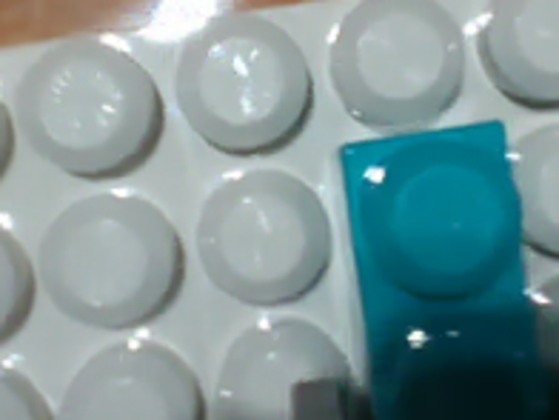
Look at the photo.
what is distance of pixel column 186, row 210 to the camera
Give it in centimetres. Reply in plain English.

Looking through the camera, pixel column 186, row 210 is about 27.1 cm away.

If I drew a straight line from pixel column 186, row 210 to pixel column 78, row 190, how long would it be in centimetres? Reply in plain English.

The distance of pixel column 186, row 210 from pixel column 78, row 190 is about 2.3 cm.

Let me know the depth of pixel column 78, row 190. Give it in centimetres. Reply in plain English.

From the viewpoint of this photo, pixel column 78, row 190 is 26.8 cm away.

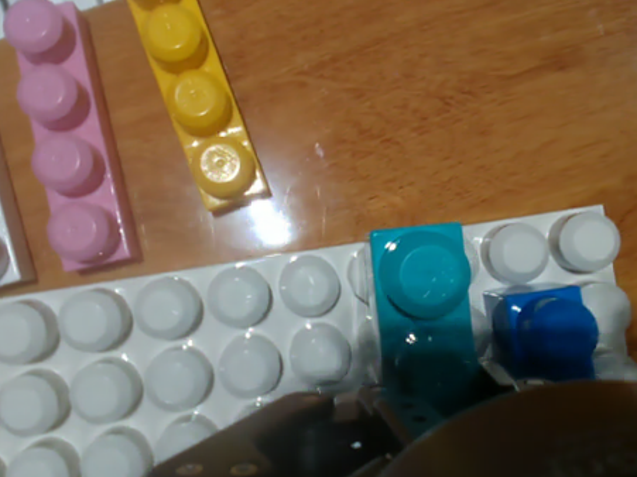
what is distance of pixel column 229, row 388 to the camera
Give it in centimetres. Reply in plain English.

Looking through the camera, pixel column 229, row 388 is about 28.0 cm away.

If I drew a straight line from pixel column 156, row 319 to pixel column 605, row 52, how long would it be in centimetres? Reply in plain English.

The distance of pixel column 156, row 319 from pixel column 605, row 52 is about 26.0 cm.

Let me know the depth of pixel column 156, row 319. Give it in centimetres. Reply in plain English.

From the viewpoint of this photo, pixel column 156, row 319 is 27.5 cm away.

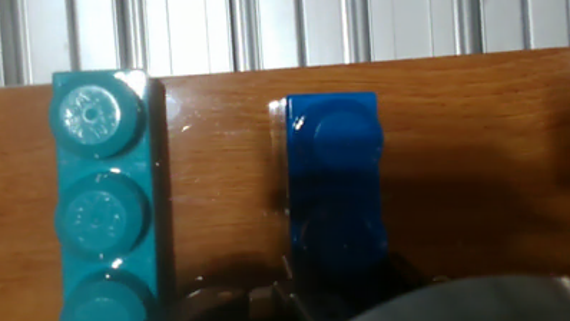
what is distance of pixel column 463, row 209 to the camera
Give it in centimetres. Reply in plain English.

Looking through the camera, pixel column 463, row 209 is about 26.6 cm away.

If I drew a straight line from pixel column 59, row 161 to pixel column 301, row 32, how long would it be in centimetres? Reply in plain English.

The distance of pixel column 59, row 161 from pixel column 301, row 32 is about 10.7 cm.

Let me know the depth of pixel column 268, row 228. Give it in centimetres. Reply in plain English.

From the viewpoint of this photo, pixel column 268, row 228 is 25.8 cm away.

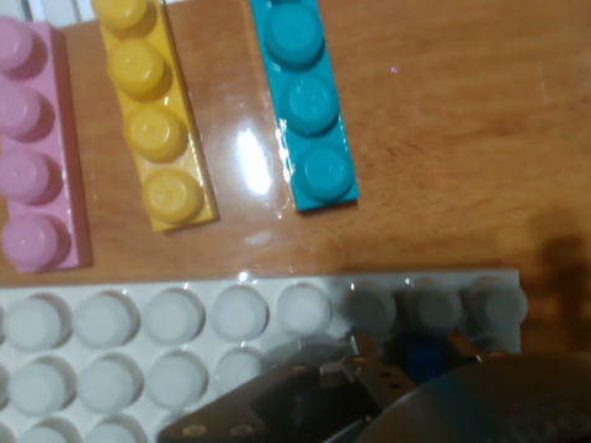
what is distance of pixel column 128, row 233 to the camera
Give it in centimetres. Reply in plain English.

Looking through the camera, pixel column 128, row 233 is about 30.2 cm away.

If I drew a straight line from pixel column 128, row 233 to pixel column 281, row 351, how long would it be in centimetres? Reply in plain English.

The distance of pixel column 128, row 233 from pixel column 281, row 351 is about 10.4 cm.

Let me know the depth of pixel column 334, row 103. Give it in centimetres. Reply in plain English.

From the viewpoint of this photo, pixel column 334, row 103 is 24.9 cm away.

